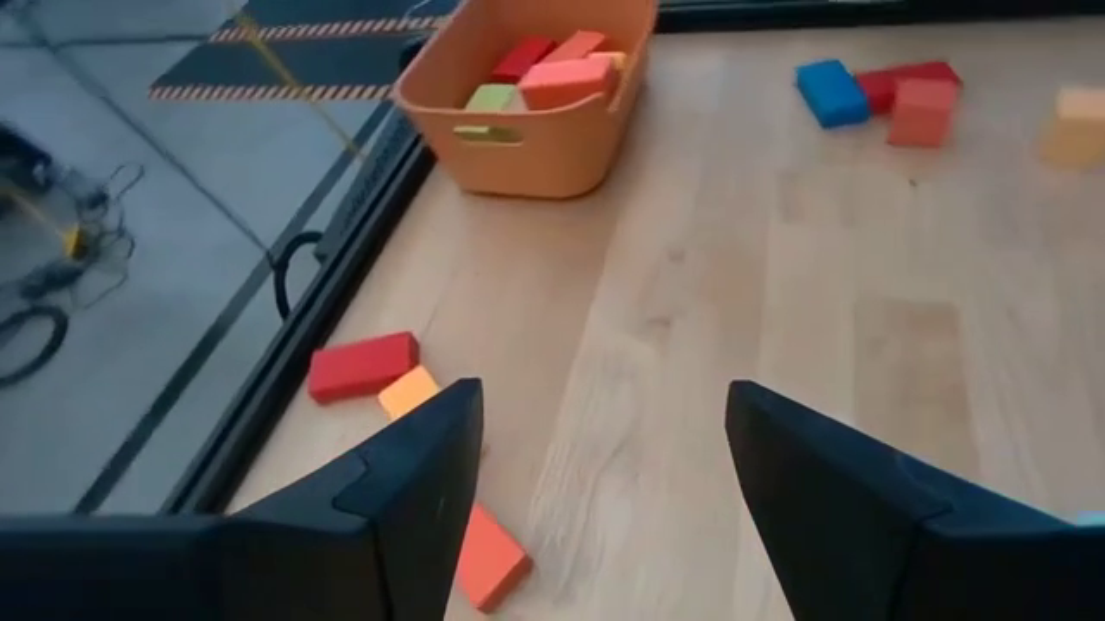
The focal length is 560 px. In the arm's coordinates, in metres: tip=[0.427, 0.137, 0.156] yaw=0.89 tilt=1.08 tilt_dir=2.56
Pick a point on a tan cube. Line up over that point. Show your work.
Tan cube: pixel (1073, 145)
Where the gripper would land: (654, 615)
Error right in the image ≈ 0.263 m
Error up in the image ≈ 0.225 m
Image right, in the arm's axes = (cos(yaw), sin(yaw)) = (cos(0.89), sin(0.89)) = (0.629, 0.777)
Image up, in the arm's axes = (-sin(yaw), cos(yaw)) = (-0.777, 0.629)
Move = error right · image right + error up · image up = 0.263 · (0.629, 0.777) + 0.225 · (-0.777, 0.629) = (-0.009, 0.346) m
Target = tip + move = (0.427, 0.137) + (-0.009, 0.346) = (0.418, 0.483) m
Distance to move = √((-0.009)² + 0.346²) = 0.346 m
Lined up to begin with (within 0.02 m)? 0.346 ≥ 0.02, so no
